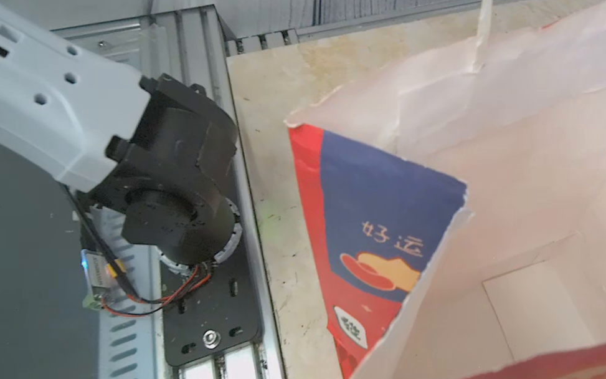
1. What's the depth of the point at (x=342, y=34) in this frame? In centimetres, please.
The distance between the lens and the point at (x=342, y=34) is 51.8 centimetres.
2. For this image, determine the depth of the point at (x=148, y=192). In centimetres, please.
The z-distance from the camera to the point at (x=148, y=192) is 28.6 centimetres.
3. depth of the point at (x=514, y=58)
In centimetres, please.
The camera sees the point at (x=514, y=58) at a depth of 13.7 centimetres.
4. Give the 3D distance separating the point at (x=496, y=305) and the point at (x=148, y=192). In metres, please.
The vector from the point at (x=496, y=305) to the point at (x=148, y=192) has a length of 0.266 metres.
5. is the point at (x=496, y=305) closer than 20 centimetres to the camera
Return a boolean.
false
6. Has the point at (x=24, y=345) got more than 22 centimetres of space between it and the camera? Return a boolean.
true
